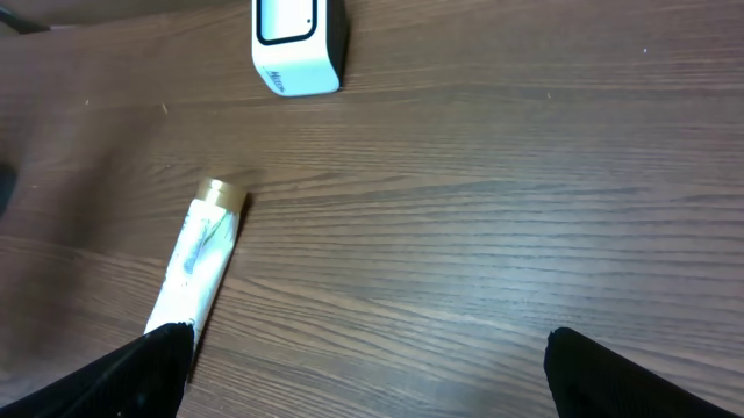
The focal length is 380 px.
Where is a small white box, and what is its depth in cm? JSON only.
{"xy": [300, 27], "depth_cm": 38.1}
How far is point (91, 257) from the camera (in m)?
0.480
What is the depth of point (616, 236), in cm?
29.4
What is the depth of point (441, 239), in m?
0.338
